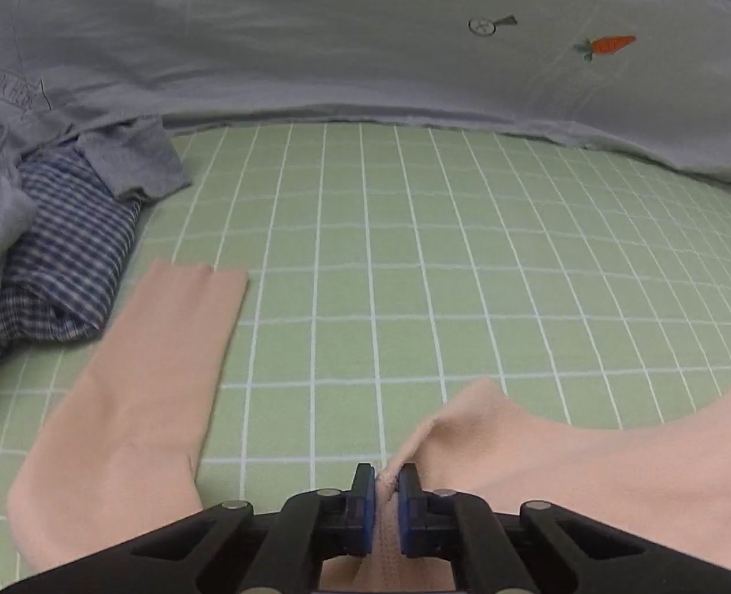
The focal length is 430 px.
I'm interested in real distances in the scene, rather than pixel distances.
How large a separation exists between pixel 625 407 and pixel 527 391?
0.227ft

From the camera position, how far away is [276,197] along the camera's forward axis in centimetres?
36.3

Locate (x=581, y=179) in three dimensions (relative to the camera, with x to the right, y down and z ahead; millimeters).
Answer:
(229, -136, 414)

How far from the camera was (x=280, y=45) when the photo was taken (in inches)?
16.19

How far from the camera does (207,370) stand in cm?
24.7

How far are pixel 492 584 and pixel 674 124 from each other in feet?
1.994

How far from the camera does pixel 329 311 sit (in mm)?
279

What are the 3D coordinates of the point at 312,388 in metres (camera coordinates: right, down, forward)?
(-0.031, 0.052, 0.241)

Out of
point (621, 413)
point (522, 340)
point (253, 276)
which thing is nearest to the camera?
point (621, 413)

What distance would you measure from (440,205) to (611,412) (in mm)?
216

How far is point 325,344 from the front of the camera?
0.262 meters

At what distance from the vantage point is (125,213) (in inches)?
12.45

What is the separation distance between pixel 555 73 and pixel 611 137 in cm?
11.5

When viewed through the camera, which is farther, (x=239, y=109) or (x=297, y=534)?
(x=239, y=109)

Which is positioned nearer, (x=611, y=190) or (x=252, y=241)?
(x=252, y=241)

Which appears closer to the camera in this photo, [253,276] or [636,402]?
[636,402]

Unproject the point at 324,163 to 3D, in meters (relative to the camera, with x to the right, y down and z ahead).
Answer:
(-0.039, -0.129, 0.400)

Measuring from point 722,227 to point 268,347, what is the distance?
53.7cm

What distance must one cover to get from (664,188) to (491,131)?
23.1 cm

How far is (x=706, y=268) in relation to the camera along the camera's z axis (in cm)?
33.9

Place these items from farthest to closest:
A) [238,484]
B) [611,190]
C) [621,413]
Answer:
[611,190] > [621,413] > [238,484]

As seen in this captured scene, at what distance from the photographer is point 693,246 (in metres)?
0.361

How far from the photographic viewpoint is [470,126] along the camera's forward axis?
18.30 inches
